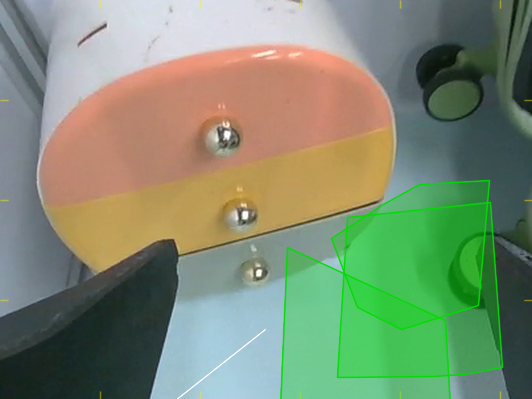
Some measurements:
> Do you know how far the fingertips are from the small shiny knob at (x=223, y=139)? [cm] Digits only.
15
